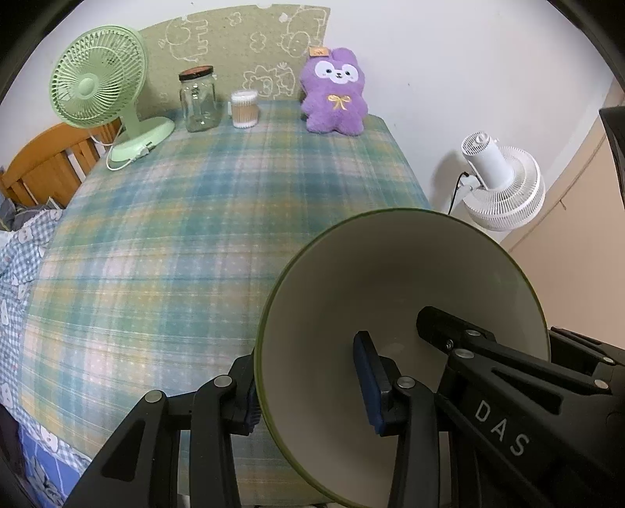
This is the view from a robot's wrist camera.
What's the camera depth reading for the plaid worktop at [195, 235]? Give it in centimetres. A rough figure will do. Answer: 27
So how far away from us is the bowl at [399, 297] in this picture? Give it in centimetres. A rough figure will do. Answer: 12
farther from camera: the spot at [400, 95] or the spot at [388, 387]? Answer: spot at [400, 95]
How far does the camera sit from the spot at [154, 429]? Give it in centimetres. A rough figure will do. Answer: 5
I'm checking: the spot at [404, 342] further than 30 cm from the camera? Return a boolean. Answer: False
